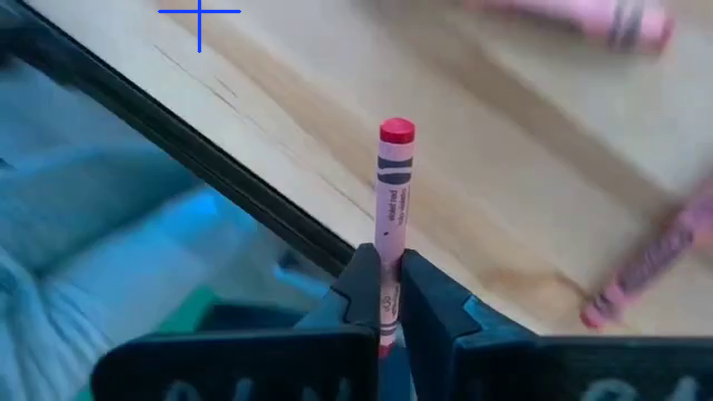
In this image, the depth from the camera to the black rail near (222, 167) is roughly 16.8 centimeters.
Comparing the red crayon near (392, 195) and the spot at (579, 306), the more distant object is the spot at (579, 306).
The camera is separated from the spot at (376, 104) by 13.2 centimeters.
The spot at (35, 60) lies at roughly 16.3 centimeters from the camera.
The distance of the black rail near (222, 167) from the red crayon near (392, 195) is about 10.7 centimeters.
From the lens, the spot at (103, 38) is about 15.7 centimeters away.
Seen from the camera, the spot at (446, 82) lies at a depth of 12.1 centimeters.
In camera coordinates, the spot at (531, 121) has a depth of 11.8 centimeters.
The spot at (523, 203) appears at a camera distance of 13.1 centimeters.
